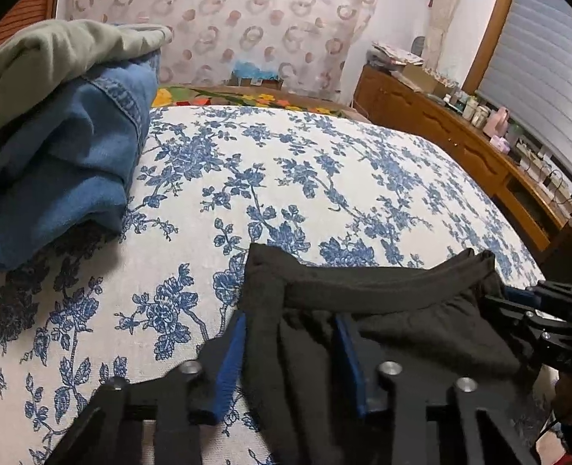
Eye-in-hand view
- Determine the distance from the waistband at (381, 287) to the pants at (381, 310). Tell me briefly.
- 1.4 centimetres or so.
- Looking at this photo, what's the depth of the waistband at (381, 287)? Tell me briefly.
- Roughly 14.7 centimetres.
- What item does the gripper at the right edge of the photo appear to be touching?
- A dark fabric garment
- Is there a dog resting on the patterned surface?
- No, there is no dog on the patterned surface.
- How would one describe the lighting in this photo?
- The scene is brightly lit, with the patterned sheet and the background clearly visible.
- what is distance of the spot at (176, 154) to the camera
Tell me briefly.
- Depth: 22.0 centimetres.
